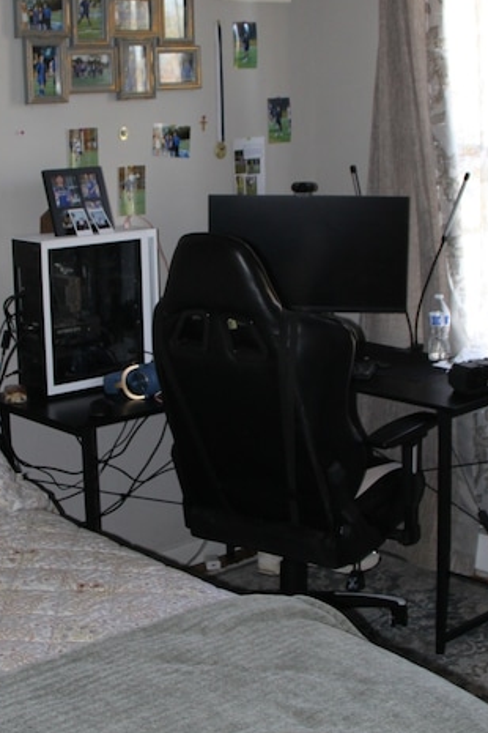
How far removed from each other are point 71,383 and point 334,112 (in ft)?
4.76

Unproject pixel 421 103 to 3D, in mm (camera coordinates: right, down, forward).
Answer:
(565, -839, 3790)

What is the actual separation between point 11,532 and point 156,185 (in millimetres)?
1516

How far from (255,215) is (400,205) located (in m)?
0.47

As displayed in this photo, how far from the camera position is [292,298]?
12.5ft

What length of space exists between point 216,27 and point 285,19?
0.33 metres

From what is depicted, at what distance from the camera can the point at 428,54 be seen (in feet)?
12.4

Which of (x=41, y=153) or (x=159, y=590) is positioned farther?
(x=41, y=153)

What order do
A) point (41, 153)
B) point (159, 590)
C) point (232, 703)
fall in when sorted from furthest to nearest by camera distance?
point (41, 153) → point (159, 590) → point (232, 703)

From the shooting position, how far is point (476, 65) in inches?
146

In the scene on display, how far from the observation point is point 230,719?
1986 mm

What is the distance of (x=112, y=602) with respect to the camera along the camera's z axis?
2.45 metres

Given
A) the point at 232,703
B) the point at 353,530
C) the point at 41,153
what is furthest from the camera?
the point at 41,153

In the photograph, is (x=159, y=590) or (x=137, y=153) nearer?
(x=159, y=590)

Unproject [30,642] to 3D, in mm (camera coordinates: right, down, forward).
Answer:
(-404, 519, 2304)

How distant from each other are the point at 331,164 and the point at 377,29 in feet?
1.71

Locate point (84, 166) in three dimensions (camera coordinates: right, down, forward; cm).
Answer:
(-50, -63, 375)

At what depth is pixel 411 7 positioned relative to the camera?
3.76 m

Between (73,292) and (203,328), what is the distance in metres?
0.75

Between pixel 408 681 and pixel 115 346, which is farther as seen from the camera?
pixel 115 346

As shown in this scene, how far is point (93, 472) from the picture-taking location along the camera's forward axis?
3.27 m

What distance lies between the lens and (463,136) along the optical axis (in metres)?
3.79

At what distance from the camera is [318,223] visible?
3747mm
